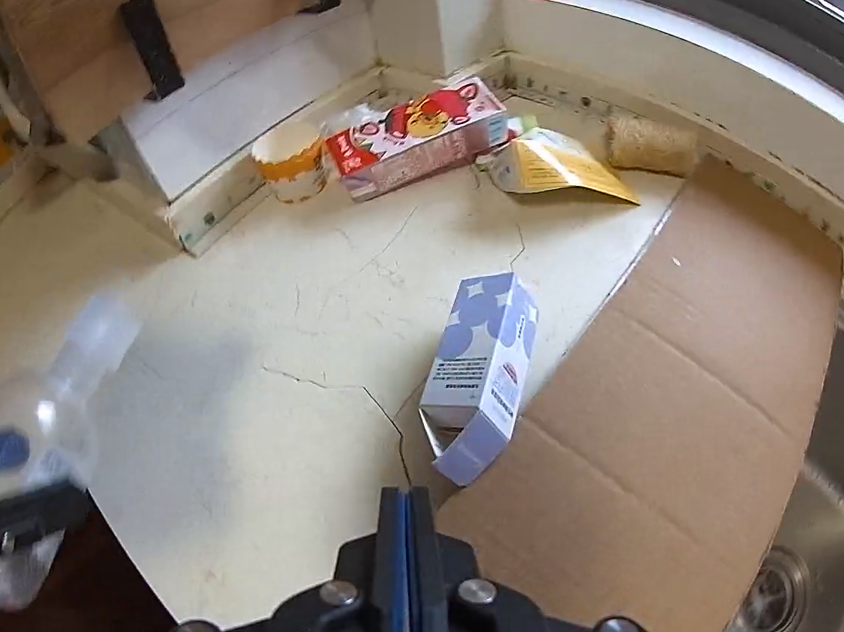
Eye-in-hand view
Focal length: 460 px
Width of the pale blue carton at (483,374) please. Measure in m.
0.047

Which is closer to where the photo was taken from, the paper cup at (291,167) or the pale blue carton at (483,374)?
pale blue carton

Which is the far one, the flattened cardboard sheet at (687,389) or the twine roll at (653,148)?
twine roll

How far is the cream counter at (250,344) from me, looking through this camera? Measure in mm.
298

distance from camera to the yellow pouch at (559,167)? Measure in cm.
28.8

